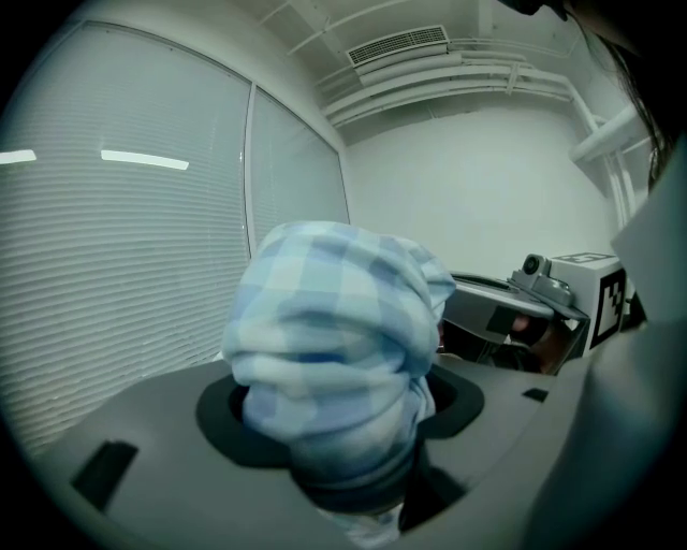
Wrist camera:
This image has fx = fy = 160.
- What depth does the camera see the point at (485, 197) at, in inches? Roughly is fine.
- Approx. 42 in
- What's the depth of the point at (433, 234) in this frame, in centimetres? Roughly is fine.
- Approx. 131 cm
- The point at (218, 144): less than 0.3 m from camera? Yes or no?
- No
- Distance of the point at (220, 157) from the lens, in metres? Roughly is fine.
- Approx. 0.47 m
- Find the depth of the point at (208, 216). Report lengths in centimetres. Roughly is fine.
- Approx. 45 cm
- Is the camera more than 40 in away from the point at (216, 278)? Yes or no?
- No
